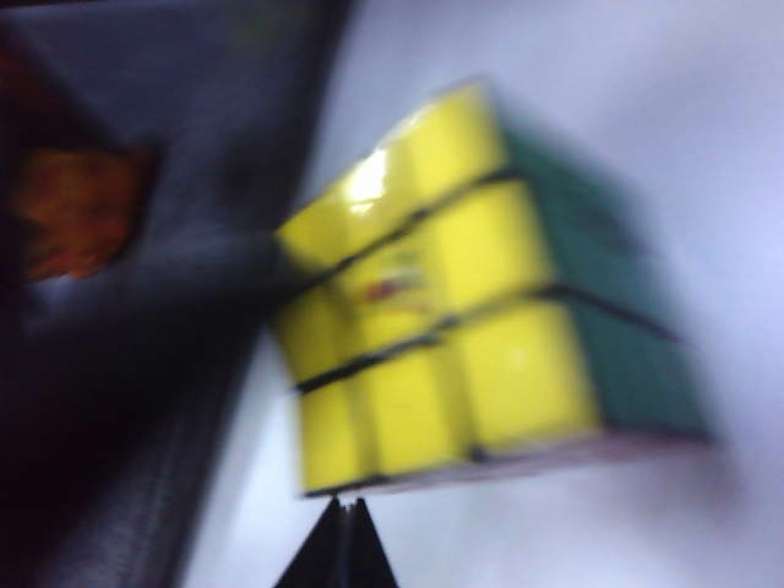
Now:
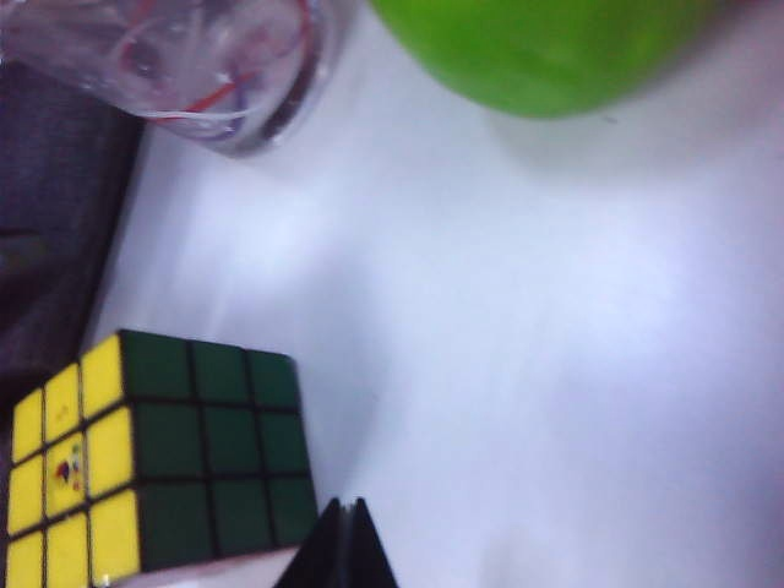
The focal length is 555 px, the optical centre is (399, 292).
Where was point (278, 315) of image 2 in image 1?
[603, 133]
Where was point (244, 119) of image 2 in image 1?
out of view
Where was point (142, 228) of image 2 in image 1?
[370, 53]
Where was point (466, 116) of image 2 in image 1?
out of view
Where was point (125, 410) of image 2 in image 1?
[497, 192]
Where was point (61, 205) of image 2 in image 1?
[276, 23]
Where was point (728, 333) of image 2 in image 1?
out of view
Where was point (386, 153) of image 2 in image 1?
out of view
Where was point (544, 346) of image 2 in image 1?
out of view
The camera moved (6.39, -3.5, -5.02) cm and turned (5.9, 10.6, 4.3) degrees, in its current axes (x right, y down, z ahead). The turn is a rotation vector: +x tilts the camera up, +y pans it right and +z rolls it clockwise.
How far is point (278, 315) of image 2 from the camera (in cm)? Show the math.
Match in image 1: (603, 133)
Lens distortion: small
With the camera's turn undone = (603, 133) rotated by (-5.9, -10.6, -4.3) degrees = (480, 189)
Parallax in x = 480 - 278 = 202 px
Pixels from centre = 480 - 399 = 81 px
Depth = (focal length * move right - pixels from centre * move ahead) / parallax = (555 * 6.39 - 81 * (-5.02)) / 202 = (3546.45 - (-406.62)) / 202 = 3953.07 / 202 = 19.6 cm
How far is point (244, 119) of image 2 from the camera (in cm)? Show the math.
Match in image 1: out of view, so can't triangulate
Depth ≈ 19.8 cm
